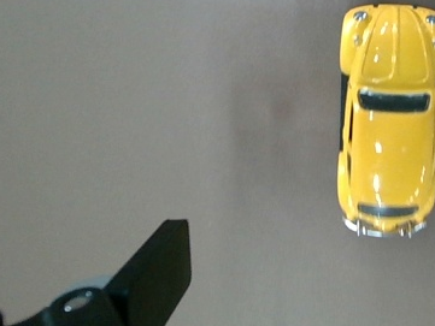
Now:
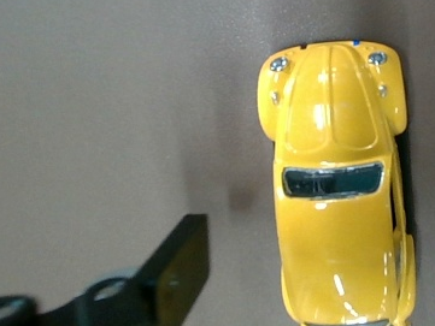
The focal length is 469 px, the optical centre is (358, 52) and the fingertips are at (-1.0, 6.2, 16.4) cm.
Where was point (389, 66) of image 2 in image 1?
out of view
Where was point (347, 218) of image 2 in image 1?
[402, 129]
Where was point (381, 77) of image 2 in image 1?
[434, 33]
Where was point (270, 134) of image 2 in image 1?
[346, 64]
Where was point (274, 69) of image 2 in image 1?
[356, 18]
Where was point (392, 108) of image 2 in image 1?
out of view
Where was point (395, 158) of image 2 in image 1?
out of view
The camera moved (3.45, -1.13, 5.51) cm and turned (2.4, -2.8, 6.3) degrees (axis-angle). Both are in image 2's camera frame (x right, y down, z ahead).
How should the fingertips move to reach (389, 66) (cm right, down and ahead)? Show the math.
Same point in image 1: out of view, so can't triangulate
Depth ≈ 14.7 cm
Right of the camera = (x - centre x) · depth / focal length = (389 - 358) · 14.7 / 469 = 1.0 cm
Down from the camera = (y - centre y) · depth / focal length = (66 - 52) · 14.7 / 469 = 0.4 cm
Offset = (right, down, depth) - fingertips = (1.0, 0.4, 14.7) - (-1.0, 6.2, 16.4) = (2.0, -5.8, -1.7) cm
If I closed now, would that point be between the fingertips? no
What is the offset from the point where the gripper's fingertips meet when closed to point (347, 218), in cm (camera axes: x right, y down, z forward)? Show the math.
Same point in image 1: (402, 129)
Lens distortion: small
Without the rotation = (402, 129) rotated by (-2.4, 2.8, -6.3) degrees = (435, 143)
Parallax in x = 435 - 347 = 88 px
Pixels from centre = 435 - 358 = 77 px
Depth = (focal length · move right - pixels from centre · move ahead) / parallax = (469 · 3.45 - 77 · 5.51) / 88 = (1618.05 - 424.27) / 88 = 1193.78 / 88 = 13.6 cm
Right of the camera = (x - centre x) · depth / focal length = (347 - 358) · 13.6 / 469 = -0.3 cm
Down from the camera = (y - centre y) · depth / focal length = (218 - 52) · 13.6 / 469 = 4.8 cm
Offset = (right, down, depth) - fingertips = (-0.3, 4.8, 13.6) - (-1.0, 6.2, 16.4) = (0.7, -1.4, -2.8) cm
If I closed now, would that point be between the fingertips? maybe
